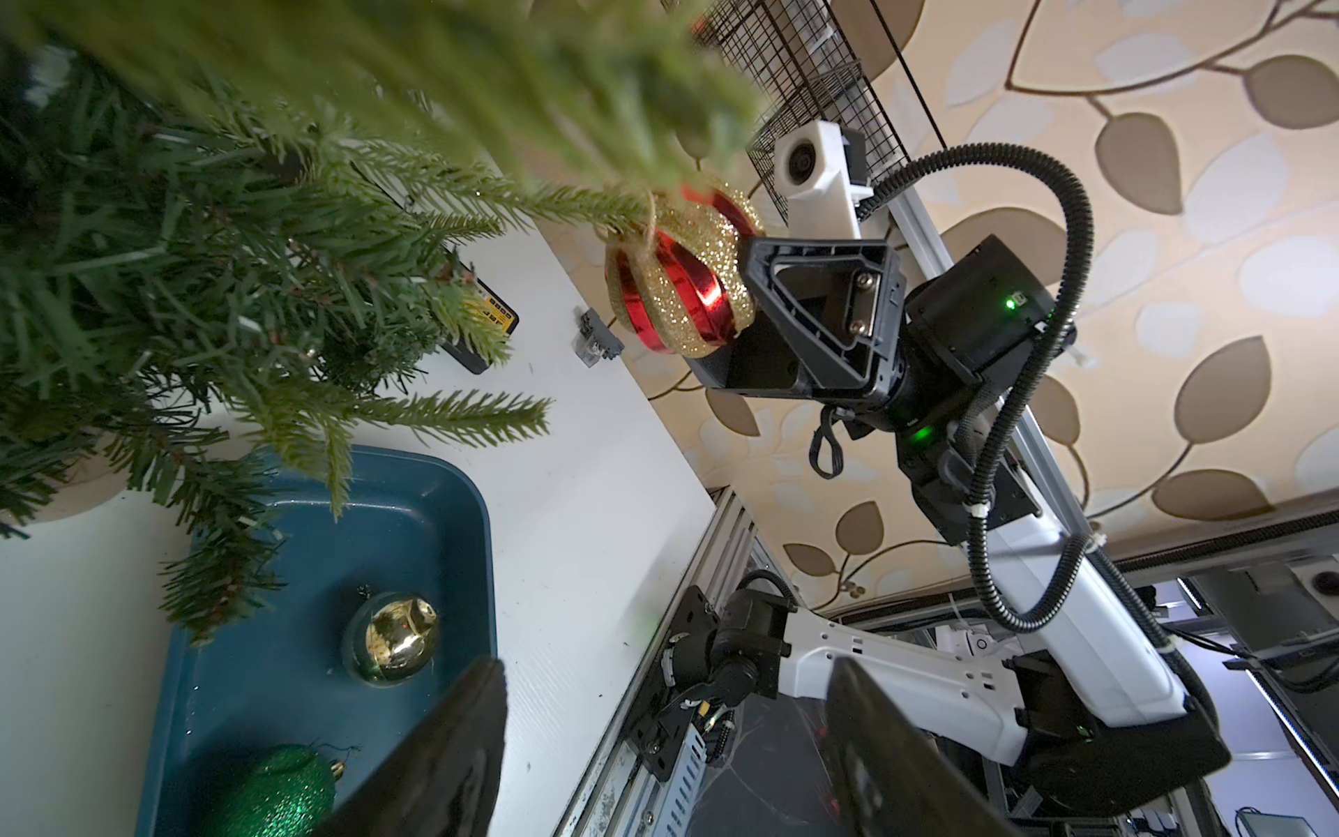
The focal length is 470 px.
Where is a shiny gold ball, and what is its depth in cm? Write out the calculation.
Position in the image: (388, 646)
Endpoints: (349, 624), (432, 655)
Span in pixels = √((432 − 349)² + (655 − 624)²) = 89 px
True span ≈ 5.6 cm
Distance from the camera = focal length × true span / span in pixels = 470 × 5.6 / 89 = 29.6 cm
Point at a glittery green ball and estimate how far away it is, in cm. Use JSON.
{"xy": [281, 797], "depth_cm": 23.5}
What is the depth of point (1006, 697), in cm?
37.7
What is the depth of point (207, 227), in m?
0.12
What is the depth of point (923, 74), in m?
0.49
